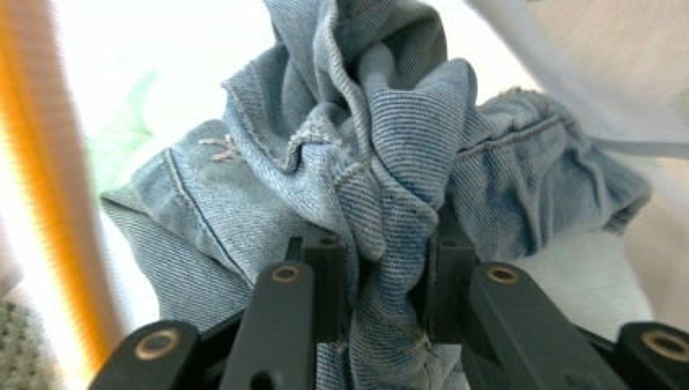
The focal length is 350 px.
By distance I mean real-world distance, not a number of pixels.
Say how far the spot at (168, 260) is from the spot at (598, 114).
0.29 m

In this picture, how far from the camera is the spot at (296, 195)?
0.09 m

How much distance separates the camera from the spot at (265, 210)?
0.10 m

